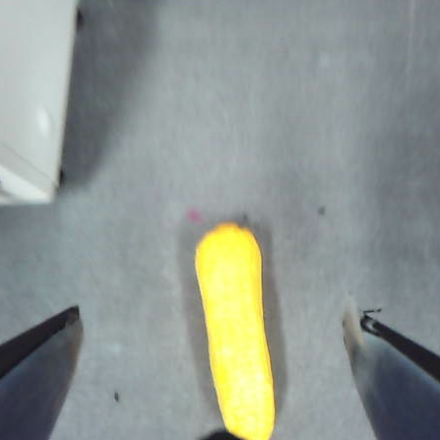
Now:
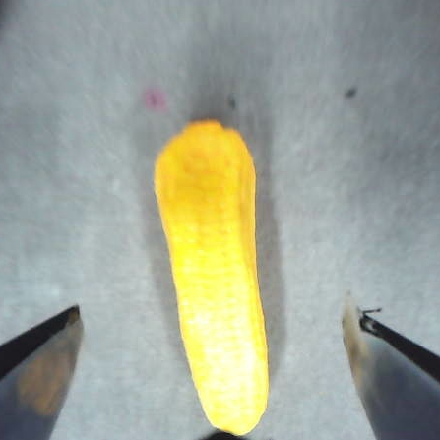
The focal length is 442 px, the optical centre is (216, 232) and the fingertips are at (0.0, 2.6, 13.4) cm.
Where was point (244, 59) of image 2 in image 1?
[252, 191]
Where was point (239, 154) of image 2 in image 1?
[251, 241]
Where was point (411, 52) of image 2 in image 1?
[358, 187]
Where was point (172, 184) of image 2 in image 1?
[207, 260]
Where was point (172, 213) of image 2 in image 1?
[207, 279]
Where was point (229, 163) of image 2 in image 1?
[244, 246]
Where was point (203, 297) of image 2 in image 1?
[227, 335]
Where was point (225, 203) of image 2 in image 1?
[243, 270]
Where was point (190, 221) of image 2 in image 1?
[219, 283]
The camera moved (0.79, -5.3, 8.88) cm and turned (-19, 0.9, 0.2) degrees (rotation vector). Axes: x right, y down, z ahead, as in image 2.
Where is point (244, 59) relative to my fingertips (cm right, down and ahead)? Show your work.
In image 1: (252, 191)
Lens distortion: small
Corrected for the turn = (252, 191) rotated by (19, -0.9, -0.2) degrees = (248, 32)
Shift in y = 32 − 59 = -27 px
Pixels from centre = 32 − 232 = -200 px
Depth = (focal length × move down − pixels from centre × move ahead) / shift = (442 × (-5.3) − (-200) × 8.88) / (-27) = (-2342.6 − (-1776)) / (-27) = -566.6 / (-27) = 21.0 cm
Right of the camera = (x − centre x) × depth / focal length = (244 − 216) × 21.0 / 442 = 1.3 cm
Down from the camera = (y − centre y) × depth / focal length = (59 − 232) × 21.0 / 442 = -8.2 cm
Offset = (right, down, depth) − fingertips = (1.3, -8.2, 21.0) − (0.0, 2.6, 13.4) = (1.3, -10.8, 7.6) cm
Between the fingers? no
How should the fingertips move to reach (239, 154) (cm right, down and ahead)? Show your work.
In image 1: (251, 241)
Lens distortion: small
Corrected for the turn = (251, 241) rotated by (19, -0.9, -0.2) degrees = (245, 90)
Shift in y = 90 − 154 = -64 px
Pixels from centre = 90 − 232 = -142 px
Depth = (focal length × move down − pixels from centre × move ahead) / shift = (442 × (-5.3) − (-142) × 8.88) / (-64) = (-2342.6 − (-1260.96)) / (-64) = -1081.64 / (-64) = 16.9 cm
Right of the camera = (x − centre x) × depth / focal length = (239 − 216) × 16.9 / 442 = 0.9 cm
Down from the camera = (y − centre y) × depth / focal length = (154 − 232) × 16.9 / 442 = -3.0 cm
Offset = (right, down, depth) − fingertips = (0.9, -3.0, 16.9) − (0.0, 2.6, 13.4) = (0.9, -5.6, 3.5) cm
Between the fingers? no
